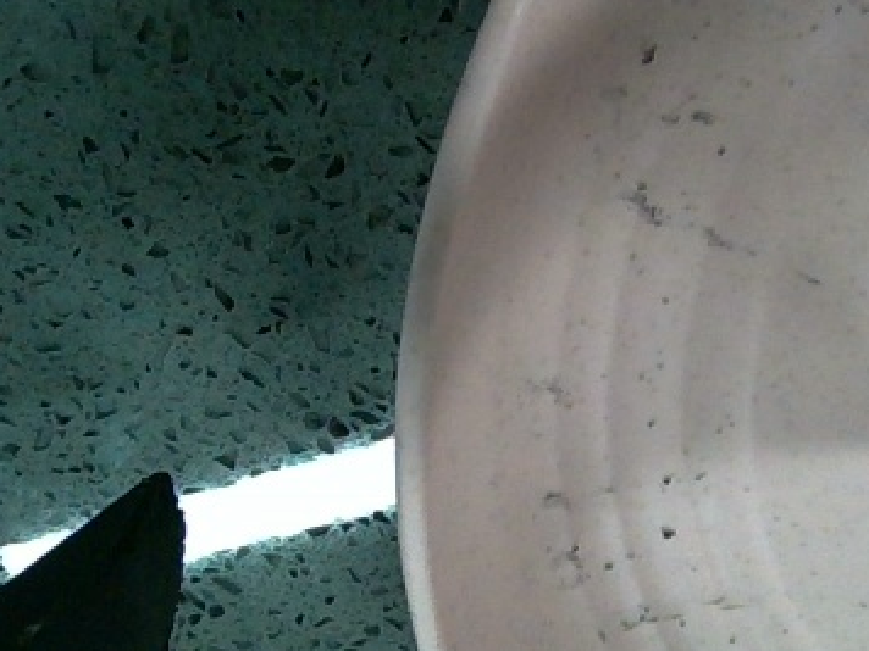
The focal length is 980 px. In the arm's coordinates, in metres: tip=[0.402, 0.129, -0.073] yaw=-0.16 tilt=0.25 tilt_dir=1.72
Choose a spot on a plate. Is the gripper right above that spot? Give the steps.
Plate: pixel (850, 208)
Where the gripper would land: (577, 442)
Gap right in the image ≈ 0.030 m
Gap up in the image ≈ 0.030 m
Image right, in the arm's axes = (cos(yaw), sin(yaw)) = (cos(-0.16), sin(-0.16)) = (0.987, -0.159)
Image up, in the arm's axes = (-sin(yaw), cos(yaw)) = (0.159, 0.987)
Move = gap right × image right + gap up × image up = 0.030 × (0.987, -0.159) + 0.030 × (0.159, 0.987) = (0.034, 0.025) m
Target = tip + move = (0.402, 0.129) + (0.034, 0.025) = (0.436, 0.154) m
Length of the move = √(0.034² + 0.025²) = 0.042 m
Lined up (within 0.02 m)? 0.042 ≥ 0.02, so no
